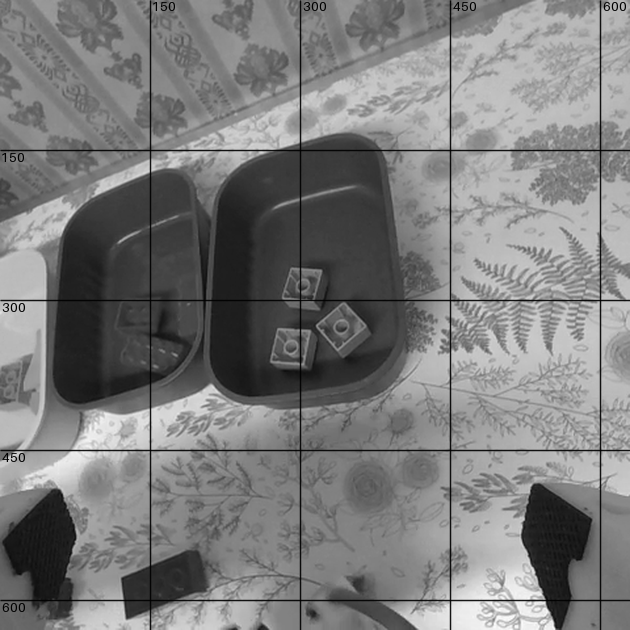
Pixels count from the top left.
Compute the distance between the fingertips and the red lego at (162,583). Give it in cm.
37 cm

